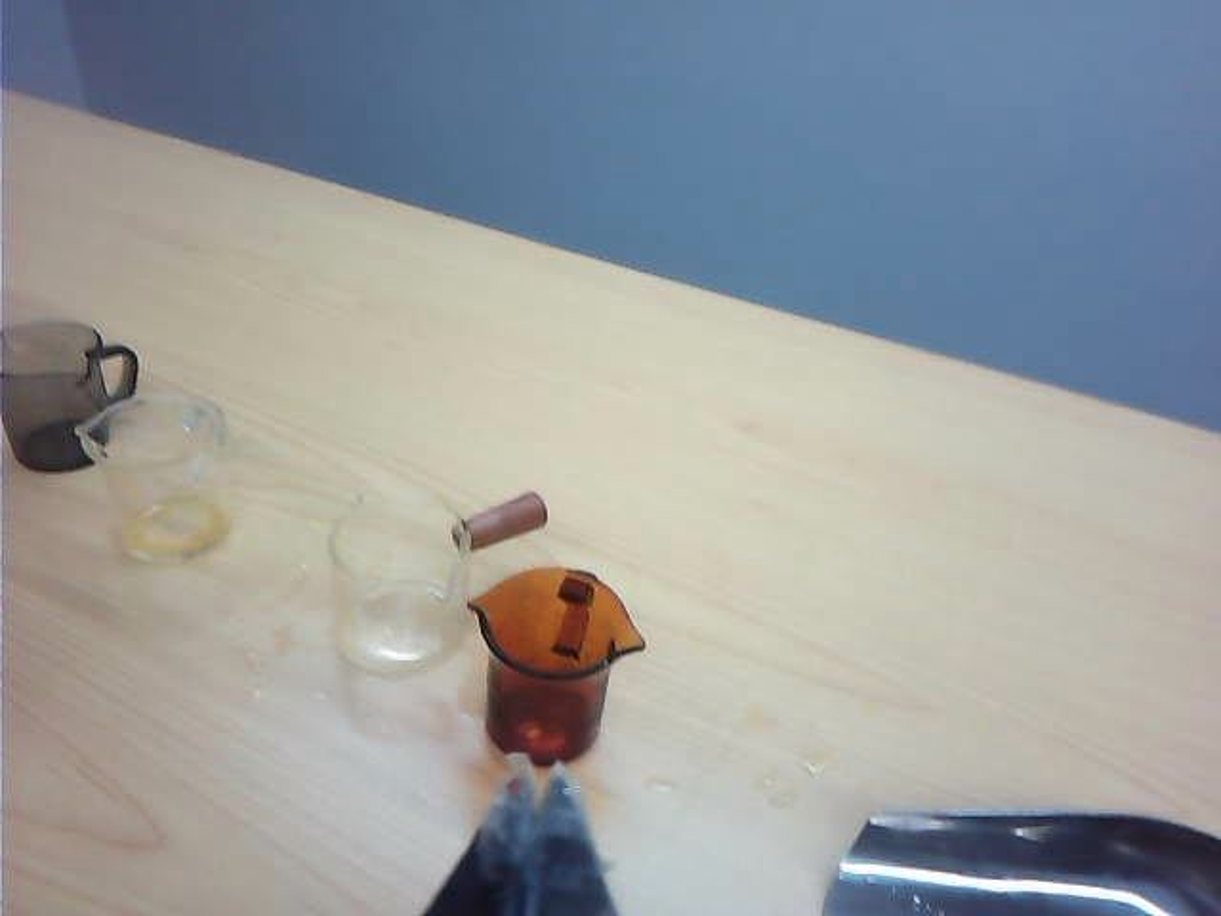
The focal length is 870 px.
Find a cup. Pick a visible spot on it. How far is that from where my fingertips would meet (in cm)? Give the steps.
Where the fingertips would meet: pixel (540, 793), depth ≈ 9.6 cm
Cup: pixel (52, 357), depth ≈ 47.2 cm
Forward = object depth - fingertip depth = 47.2 - 9.6 = 37.6 cm
Right of the fingertips ≈ -29.9 cm
Down from the fingertips ≈ -9.0 cm
Straight-line distance = √(forward² + right² + down²) = √(37.6² + (-29.9)² + (-9.0)²) = 48.9 cm
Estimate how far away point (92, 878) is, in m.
0.300
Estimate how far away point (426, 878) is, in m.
0.316
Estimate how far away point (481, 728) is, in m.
0.369
